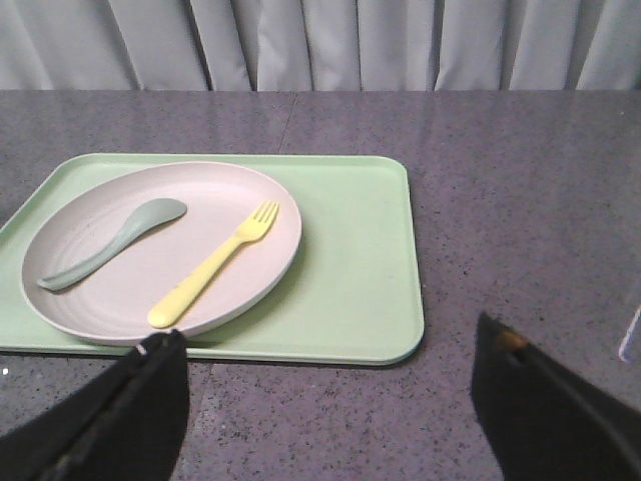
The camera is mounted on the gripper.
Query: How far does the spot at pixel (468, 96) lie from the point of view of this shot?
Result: Approximately 67.8 centimetres
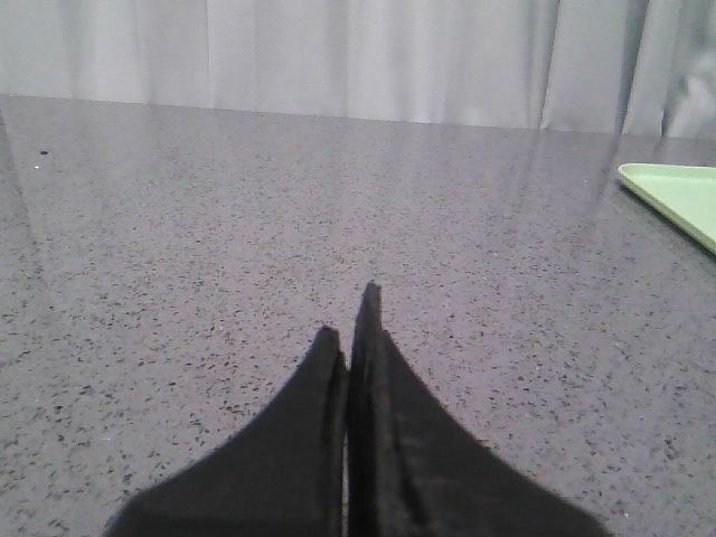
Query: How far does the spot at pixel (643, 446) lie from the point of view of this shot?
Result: Approximately 21.5 centimetres
